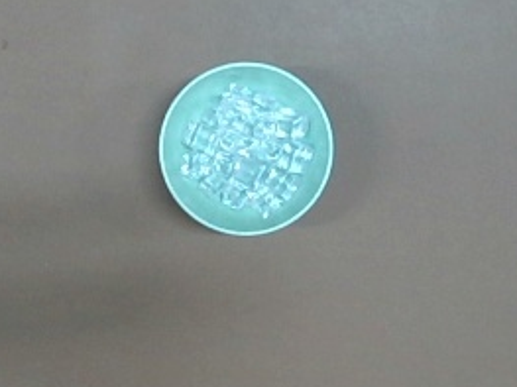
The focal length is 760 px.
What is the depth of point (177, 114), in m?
0.61
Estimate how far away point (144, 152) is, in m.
0.64
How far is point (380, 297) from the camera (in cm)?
65.1
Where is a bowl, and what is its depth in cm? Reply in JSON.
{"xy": [250, 148], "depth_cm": 61.7}
